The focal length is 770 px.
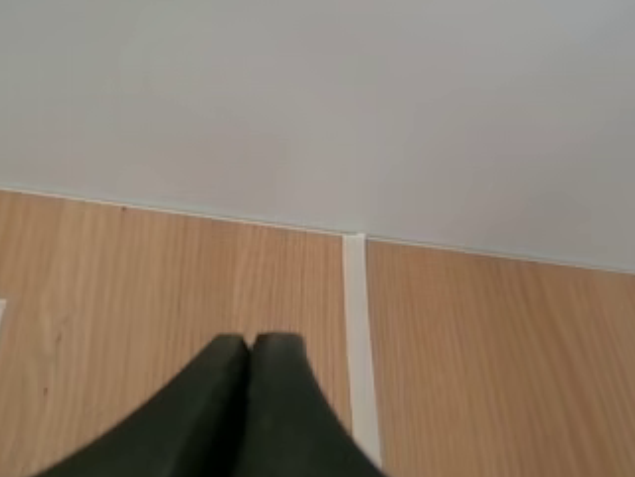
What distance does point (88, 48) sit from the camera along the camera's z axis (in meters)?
0.301

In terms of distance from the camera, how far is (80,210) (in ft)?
1.216

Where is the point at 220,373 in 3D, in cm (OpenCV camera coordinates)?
(-1.2, 1.7, 10.2)

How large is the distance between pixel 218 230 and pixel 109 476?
1.033 ft

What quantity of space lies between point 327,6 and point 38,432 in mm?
199

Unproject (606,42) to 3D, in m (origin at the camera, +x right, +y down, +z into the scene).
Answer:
(0.118, -0.080, 0.303)

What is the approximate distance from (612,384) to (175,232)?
0.232 m

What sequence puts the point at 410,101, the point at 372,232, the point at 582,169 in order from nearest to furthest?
the point at 410,101, the point at 582,169, the point at 372,232

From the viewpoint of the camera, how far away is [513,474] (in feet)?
1.148

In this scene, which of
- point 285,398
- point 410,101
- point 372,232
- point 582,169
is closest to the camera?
point 285,398

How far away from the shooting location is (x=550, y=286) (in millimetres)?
420

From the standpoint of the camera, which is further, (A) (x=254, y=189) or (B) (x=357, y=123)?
(A) (x=254, y=189)

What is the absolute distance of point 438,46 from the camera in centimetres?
30.3

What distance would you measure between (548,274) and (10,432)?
10.94 inches

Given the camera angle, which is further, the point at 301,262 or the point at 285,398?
the point at 301,262

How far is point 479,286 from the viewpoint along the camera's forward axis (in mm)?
407

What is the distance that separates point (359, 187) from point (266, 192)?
0.046 meters

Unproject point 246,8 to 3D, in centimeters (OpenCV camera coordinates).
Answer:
(-2.7, -8.8, 28.6)

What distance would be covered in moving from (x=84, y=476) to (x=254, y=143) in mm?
283

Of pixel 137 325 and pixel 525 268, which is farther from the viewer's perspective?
pixel 525 268

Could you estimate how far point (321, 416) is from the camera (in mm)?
91

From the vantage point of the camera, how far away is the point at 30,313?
33.6 centimetres

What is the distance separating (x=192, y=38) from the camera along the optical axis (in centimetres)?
29.7
